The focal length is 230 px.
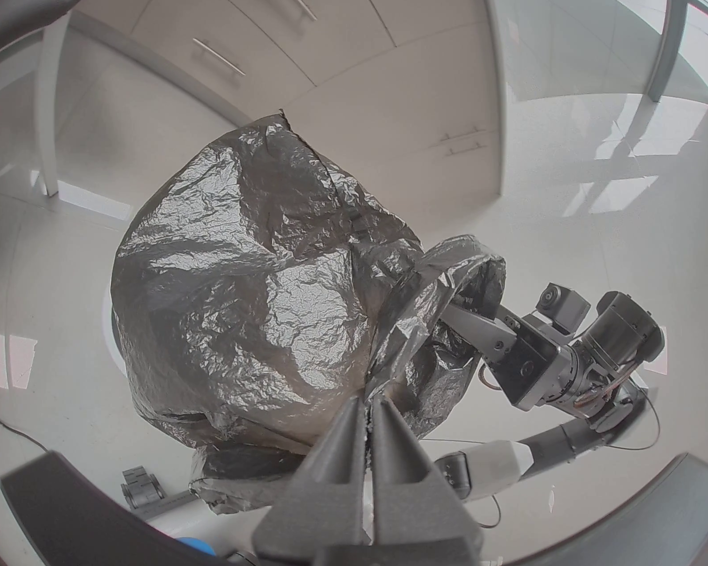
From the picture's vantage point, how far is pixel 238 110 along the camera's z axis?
22.30 inches

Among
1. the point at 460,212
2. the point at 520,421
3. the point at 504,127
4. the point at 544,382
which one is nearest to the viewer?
the point at 544,382

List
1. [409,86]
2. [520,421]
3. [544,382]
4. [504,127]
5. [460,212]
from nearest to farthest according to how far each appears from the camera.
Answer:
[544,382] < [409,86] < [504,127] < [520,421] < [460,212]

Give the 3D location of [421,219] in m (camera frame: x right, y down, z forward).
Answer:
(0.338, -0.320, 1.103)

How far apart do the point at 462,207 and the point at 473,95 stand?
1.952 ft

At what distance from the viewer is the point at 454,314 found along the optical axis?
15.1 cm

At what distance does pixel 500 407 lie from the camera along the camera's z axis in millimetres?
782

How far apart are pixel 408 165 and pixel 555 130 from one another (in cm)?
88.8

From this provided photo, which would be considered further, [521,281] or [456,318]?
[521,281]

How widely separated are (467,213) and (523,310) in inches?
20.00

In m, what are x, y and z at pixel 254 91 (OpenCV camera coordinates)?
(-0.267, -0.502, 0.467)

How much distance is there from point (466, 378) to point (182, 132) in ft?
2.656

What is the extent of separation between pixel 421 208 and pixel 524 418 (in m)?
1.076

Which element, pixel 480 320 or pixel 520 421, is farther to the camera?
pixel 520 421

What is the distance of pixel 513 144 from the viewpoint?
2.923 ft

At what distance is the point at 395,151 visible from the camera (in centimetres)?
72.1

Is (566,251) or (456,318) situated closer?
(456,318)

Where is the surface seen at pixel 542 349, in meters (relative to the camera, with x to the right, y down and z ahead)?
(0.131, 0.048, 0.129)

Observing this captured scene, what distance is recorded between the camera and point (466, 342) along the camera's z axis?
159mm

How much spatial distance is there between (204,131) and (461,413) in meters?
1.397

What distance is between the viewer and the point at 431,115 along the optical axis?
55.3 centimetres

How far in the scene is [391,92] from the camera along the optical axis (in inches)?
19.28

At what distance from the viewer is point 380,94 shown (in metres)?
0.496
